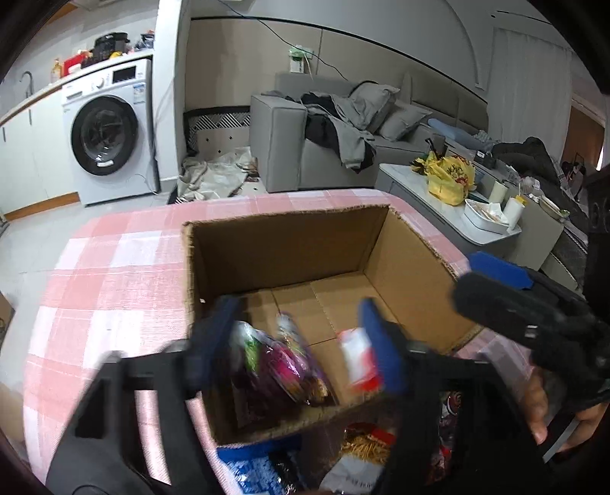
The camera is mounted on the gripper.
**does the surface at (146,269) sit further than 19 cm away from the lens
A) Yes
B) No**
A)

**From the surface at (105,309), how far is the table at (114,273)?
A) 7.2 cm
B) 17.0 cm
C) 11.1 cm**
A)

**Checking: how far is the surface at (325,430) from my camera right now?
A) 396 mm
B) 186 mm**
B)

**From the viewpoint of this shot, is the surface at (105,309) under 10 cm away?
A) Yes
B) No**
B)

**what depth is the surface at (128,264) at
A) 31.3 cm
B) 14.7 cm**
A)

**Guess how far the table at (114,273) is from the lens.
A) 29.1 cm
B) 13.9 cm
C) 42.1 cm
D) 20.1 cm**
A)

